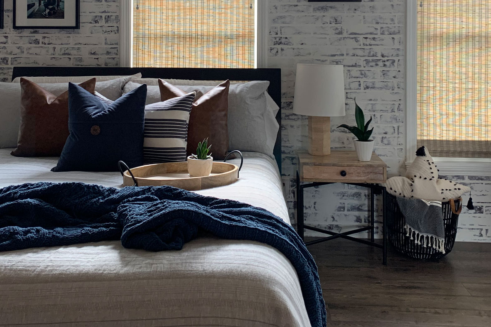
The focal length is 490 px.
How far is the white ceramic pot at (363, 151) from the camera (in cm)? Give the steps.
Opposite edges: (363, 141), (363, 161)
Actual size ≈ 13.1 cm
Size in the image = 161 − 141 = 20 px
Depth = focal length × actual size / size in the image = 490 × 13.1 / 20 = 320.9 cm
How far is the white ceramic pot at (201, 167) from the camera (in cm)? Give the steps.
Opposite edges: (187, 166), (212, 166)
Actual size ≈ 11.6 cm
Size in the image = 212 − 187 = 25 px
Depth = focal length × actual size / size in the image = 490 × 11.6 / 25 = 227.4 cm
